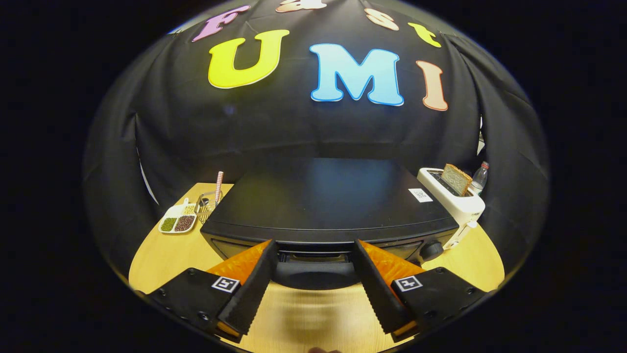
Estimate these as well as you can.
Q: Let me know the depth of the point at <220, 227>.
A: Approx. 140 mm.
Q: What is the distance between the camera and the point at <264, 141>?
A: Approx. 492 mm.
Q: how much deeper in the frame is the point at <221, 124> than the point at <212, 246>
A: Approx. 287 mm.
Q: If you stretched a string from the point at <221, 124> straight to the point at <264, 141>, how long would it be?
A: Approx. 173 mm.
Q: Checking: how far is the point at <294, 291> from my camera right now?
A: Approx. 208 mm.
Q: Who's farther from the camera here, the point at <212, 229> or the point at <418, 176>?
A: The point at <418, 176>.
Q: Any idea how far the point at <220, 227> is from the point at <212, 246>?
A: Approx. 42 mm.
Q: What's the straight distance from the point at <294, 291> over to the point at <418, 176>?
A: Approx. 435 mm.
